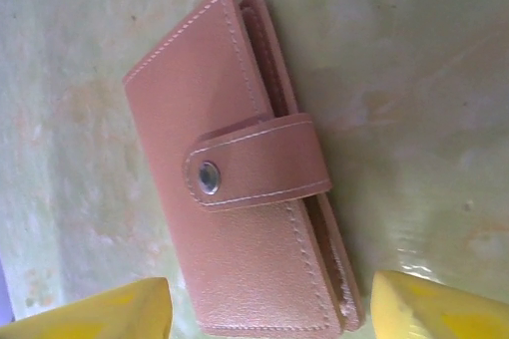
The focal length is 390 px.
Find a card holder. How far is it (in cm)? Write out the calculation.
Location: (235, 155)
Opposite edges: (189, 15), (292, 337)
Size in the image = √((292 − 189)² + (337 − 15)²) = 338 px
True size ≈ 10.4 cm
Depth = focal length × true size / size in the image = 390 × 10.4 / 338 = 12.0 cm
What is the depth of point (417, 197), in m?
0.097
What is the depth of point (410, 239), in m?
0.100
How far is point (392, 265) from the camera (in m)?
0.105
